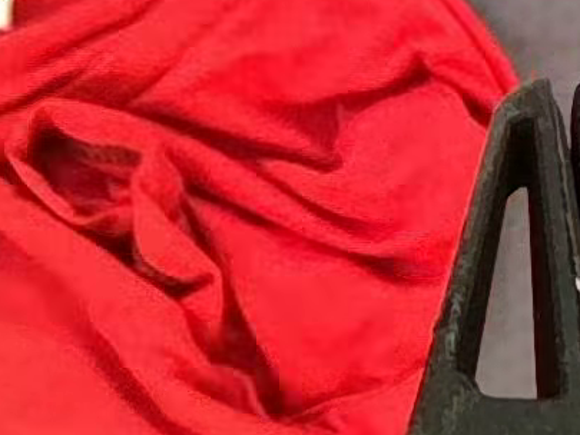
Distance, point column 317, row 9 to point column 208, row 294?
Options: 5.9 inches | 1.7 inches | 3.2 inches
3.2 inches
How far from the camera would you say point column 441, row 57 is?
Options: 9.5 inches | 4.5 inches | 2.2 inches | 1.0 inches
9.5 inches
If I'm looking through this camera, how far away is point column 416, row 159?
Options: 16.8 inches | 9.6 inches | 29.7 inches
9.6 inches
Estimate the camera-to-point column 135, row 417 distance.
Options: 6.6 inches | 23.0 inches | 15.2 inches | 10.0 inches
10.0 inches
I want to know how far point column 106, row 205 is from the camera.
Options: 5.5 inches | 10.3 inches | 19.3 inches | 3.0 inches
10.3 inches
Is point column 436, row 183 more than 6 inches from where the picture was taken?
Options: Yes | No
Yes
